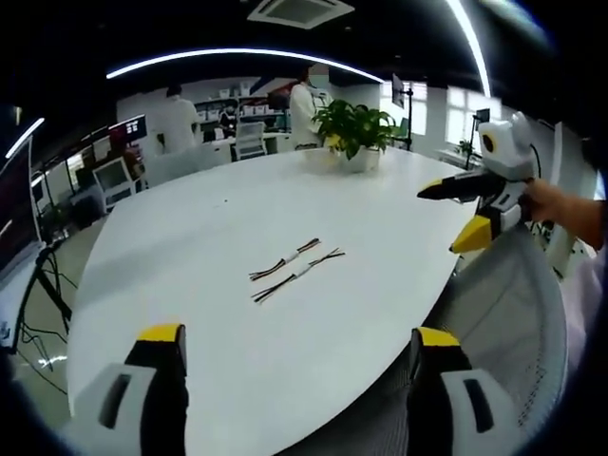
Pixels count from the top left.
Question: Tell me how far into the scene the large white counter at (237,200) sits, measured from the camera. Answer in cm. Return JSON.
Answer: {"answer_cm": 60}

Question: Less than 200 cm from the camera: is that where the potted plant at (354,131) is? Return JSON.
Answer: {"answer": true}

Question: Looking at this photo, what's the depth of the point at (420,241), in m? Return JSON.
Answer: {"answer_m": 0.40}

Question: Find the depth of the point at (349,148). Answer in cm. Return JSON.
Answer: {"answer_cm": 75}

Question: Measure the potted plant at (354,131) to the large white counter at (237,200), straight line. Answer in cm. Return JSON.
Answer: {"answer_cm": 54}

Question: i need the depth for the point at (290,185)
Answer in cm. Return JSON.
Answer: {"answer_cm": 71}

